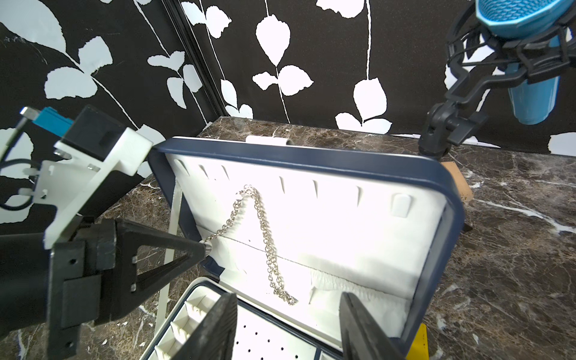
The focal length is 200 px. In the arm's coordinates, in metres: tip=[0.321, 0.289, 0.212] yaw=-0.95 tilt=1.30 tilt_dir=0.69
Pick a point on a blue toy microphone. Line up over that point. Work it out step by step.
Blue toy microphone: pixel (514, 19)
Spot straight below the gripper: (319, 356)
Offset right in the image ≈ 0.159 m
Offset up in the image ≈ 0.125 m
Image right, in the arm's axes = (cos(yaw), sin(yaw)) = (cos(-0.95), sin(-0.95)) = (0.582, -0.813)
Image up, in the arm's axes = (-sin(yaw), cos(yaw)) = (0.813, 0.582)
Move = offset right · image right + offset up · image up = 0.159 · (0.582, -0.813) + 0.125 · (0.813, 0.582) = (0.194, -0.057) m
Target = tip + move = (0.321, 0.289) + (0.194, -0.057) = (0.515, 0.232) m
Length of the move = √(0.194² + (-0.057)²) = 0.202 m
Lined up before the move (within 0.02 m)? 0.202 ≥ 0.02, so no
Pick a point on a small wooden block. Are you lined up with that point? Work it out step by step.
Small wooden block: pixel (466, 195)
Spot straight below the gripper: (319, 356)
Offset right in the image ≈ 0.242 m
Offset up in the image ≈ 0.184 m
Image right, in the arm's axes = (cos(yaw), sin(yaw)) = (cos(-0.95), sin(-0.95)) = (0.582, -0.813)
Image up, in the arm's axes = (-sin(yaw), cos(yaw)) = (0.813, 0.582)
Move = offset right · image right + offset up · image up = 0.242 · (0.582, -0.813) + 0.184 · (0.813, 0.582) = (0.290, -0.090) m
Target = tip + move = (0.321, 0.289) + (0.290, -0.090) = (0.611, 0.199) m
Length of the move = √(0.290² + (-0.090)²) = 0.304 m
Lined up (within 0.02 m)? 0.304 ≥ 0.02, so no
